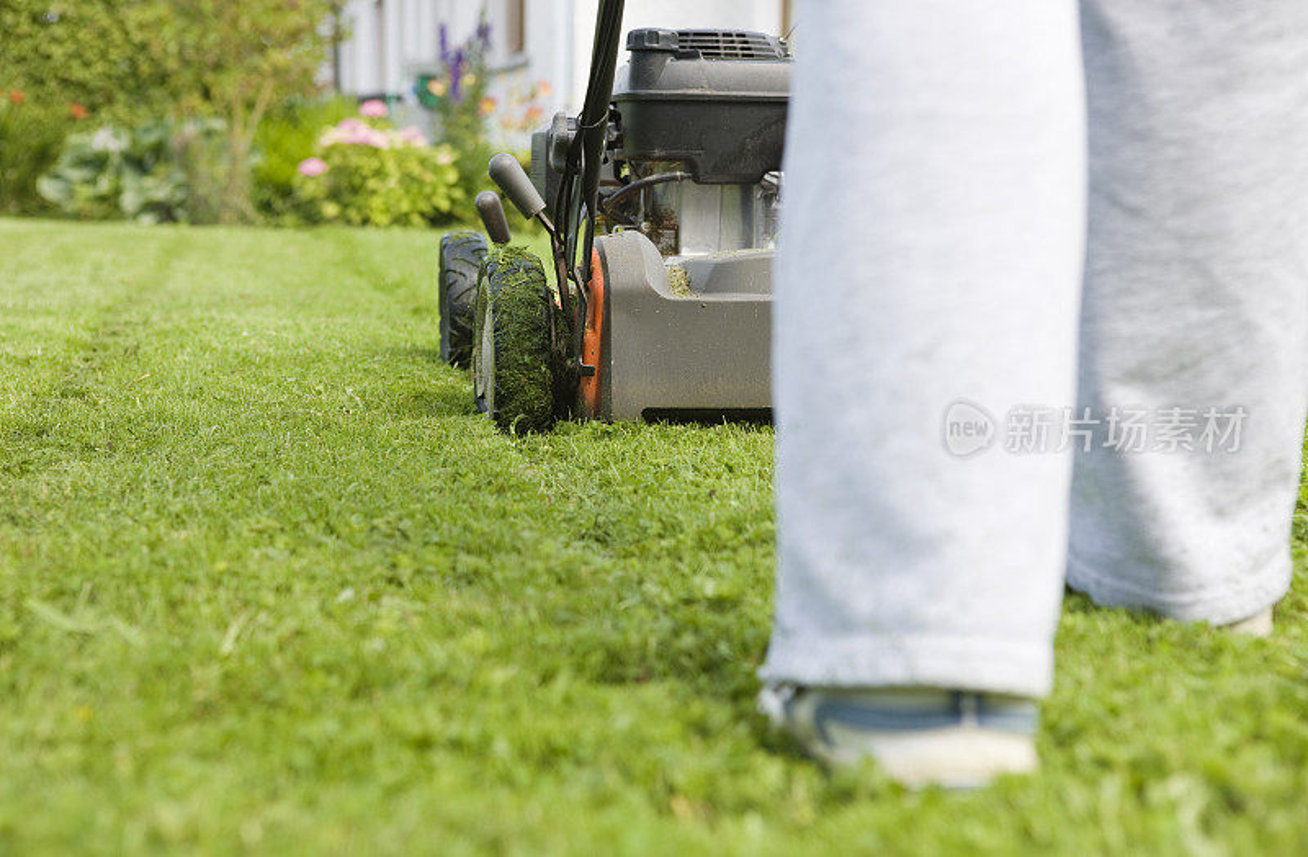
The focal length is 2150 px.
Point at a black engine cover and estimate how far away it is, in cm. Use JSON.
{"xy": [705, 102], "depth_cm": 257.9}
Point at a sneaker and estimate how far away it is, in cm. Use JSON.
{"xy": [909, 731], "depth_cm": 143.5}
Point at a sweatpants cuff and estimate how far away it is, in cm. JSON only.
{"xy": [913, 661], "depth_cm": 141.7}
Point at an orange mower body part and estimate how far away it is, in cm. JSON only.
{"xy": [592, 341], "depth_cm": 245.5}
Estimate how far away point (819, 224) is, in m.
1.45
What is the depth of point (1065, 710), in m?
1.53
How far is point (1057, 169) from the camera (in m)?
1.44
